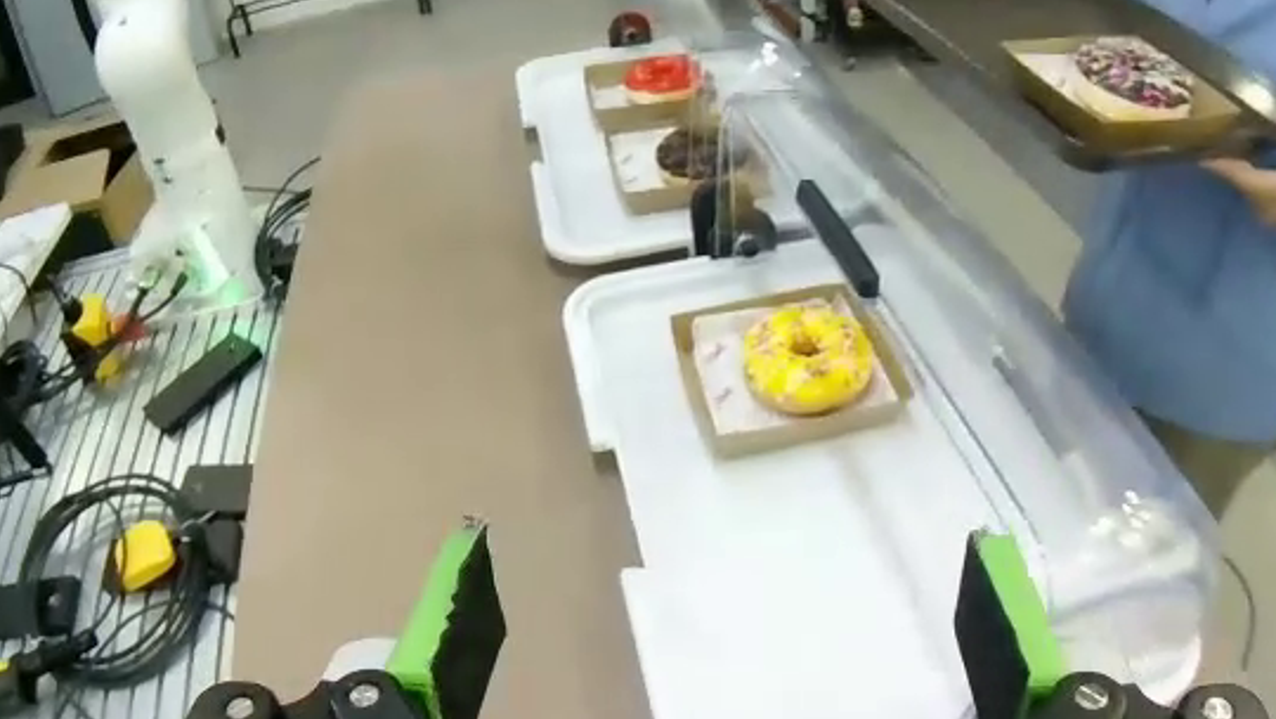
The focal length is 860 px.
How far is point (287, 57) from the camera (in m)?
3.447
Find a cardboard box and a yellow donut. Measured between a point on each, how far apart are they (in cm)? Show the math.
Cardboard box: pixel (858, 417), depth ≈ 57.3 cm
Yellow donut: pixel (806, 351), depth ≈ 62.1 cm
Difference in the image plane ≈ 5.2 cm
Depth difference = 62.1 − 57.3 = 4.8 cm
Total distance = √(difference in the image plane² + depth difference²) = √(5.2² + 4.8²) = 7.1 cm
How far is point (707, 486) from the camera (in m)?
0.554
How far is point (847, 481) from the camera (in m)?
0.550
